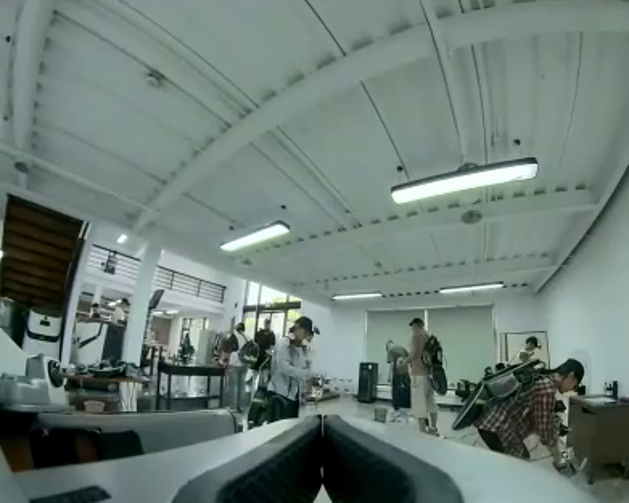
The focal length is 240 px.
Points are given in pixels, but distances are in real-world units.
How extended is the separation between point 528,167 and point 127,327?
493.5 centimetres

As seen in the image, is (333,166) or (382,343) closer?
(333,166)

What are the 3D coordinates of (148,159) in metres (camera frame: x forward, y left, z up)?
(2.246, 1.709, 1.009)

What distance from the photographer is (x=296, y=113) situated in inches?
62.52

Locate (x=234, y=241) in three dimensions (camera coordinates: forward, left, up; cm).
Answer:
(316.3, 106.4, 14.3)

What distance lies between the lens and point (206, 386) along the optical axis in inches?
142.62

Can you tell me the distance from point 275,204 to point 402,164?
1.525 m

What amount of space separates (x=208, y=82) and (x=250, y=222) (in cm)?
202.1

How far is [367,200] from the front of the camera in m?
2.720

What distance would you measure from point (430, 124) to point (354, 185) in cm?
98.1

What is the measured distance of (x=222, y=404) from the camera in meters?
3.546

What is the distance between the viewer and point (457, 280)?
13.251 feet

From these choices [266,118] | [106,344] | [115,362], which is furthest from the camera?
[106,344]

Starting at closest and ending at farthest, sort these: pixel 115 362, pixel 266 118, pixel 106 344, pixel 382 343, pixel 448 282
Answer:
pixel 266 118, pixel 115 362, pixel 106 344, pixel 448 282, pixel 382 343

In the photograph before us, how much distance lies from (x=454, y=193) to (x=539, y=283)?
3.104 meters

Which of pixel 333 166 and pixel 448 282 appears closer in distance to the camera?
pixel 333 166

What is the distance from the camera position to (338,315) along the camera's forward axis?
5.478 meters

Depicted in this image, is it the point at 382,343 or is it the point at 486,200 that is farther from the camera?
the point at 382,343

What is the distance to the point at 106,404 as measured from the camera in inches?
89.60

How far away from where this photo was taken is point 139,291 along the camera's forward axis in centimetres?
320.8

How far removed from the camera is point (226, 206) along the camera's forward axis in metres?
3.037

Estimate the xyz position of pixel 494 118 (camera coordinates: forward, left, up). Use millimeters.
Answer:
(1528, -1344, 1069)

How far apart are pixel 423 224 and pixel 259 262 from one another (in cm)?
274.9
